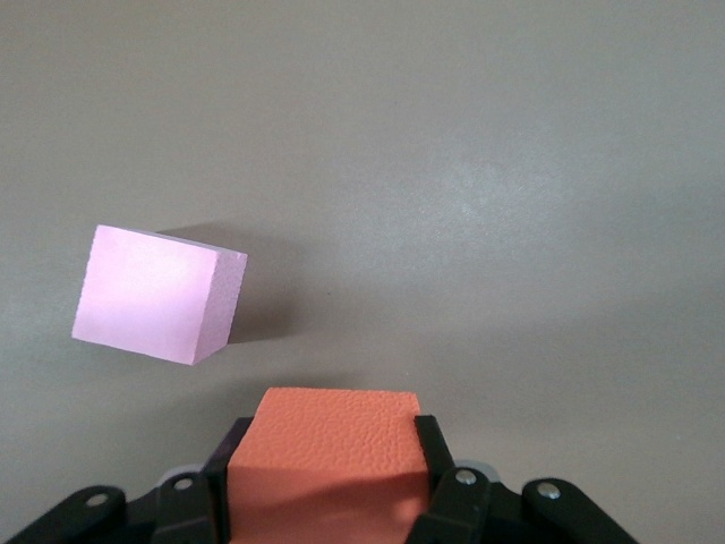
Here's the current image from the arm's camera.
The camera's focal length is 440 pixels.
What would you say the width of the purple block at pixel x=160, y=295 is in metres? Answer: 0.079
Distance from the purple block at pixel x=160, y=295 to the orange block at pixel x=329, y=467 in metres? Answer: 0.135
distance camera the orange block at pixel x=329, y=467
Give it in metres. Answer: 0.125
